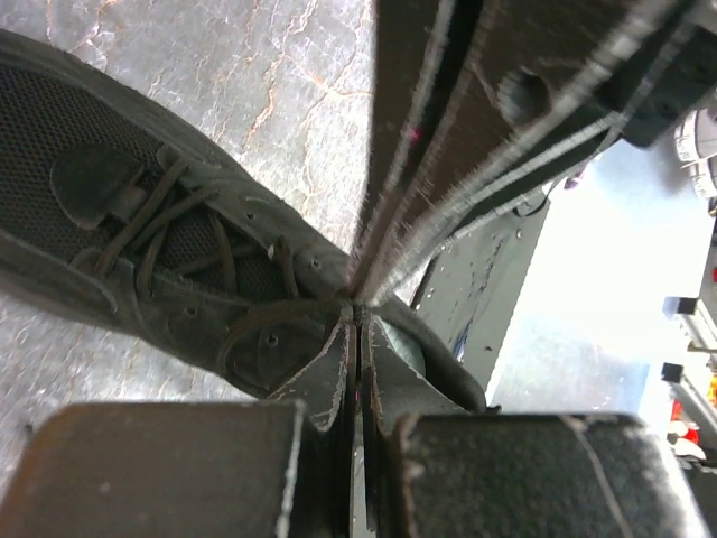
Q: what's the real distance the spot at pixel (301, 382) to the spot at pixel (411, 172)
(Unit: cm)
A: 4.9 centimeters
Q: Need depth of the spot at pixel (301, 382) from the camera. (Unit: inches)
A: 3.5 inches
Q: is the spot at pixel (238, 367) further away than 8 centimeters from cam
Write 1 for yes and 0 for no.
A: 1
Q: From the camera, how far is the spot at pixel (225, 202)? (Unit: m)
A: 0.161 meters
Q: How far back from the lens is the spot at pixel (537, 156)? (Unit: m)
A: 0.098 meters
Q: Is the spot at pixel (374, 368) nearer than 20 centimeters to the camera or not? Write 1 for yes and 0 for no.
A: 1
